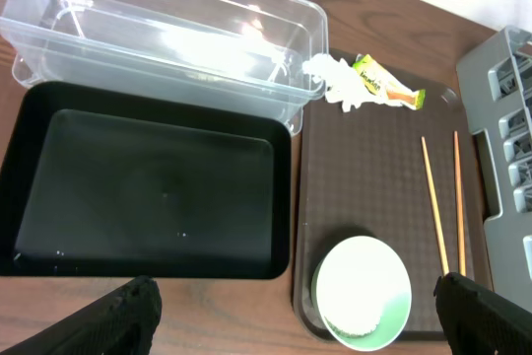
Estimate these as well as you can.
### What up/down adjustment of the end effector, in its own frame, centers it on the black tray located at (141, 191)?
9.5 cm down.

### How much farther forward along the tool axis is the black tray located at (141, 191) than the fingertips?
23.5 cm.

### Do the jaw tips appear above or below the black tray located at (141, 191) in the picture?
Below.

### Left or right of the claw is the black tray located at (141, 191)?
Left.

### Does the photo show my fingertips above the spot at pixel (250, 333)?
Yes.

